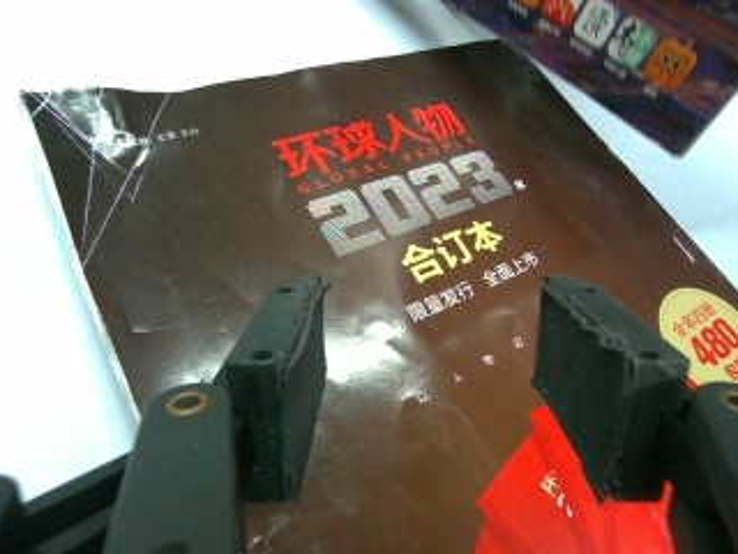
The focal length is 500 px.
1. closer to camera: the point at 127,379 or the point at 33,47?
It's the point at 127,379.
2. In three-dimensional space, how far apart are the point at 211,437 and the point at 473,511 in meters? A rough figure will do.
0.09 m or so.
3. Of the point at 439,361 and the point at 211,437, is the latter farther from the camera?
no
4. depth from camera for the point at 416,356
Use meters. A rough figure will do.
Looks like 0.15 m.
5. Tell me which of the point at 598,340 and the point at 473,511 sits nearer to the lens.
It looks like the point at 598,340 is nearer.
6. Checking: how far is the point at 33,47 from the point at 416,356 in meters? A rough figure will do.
Approximately 0.17 m.
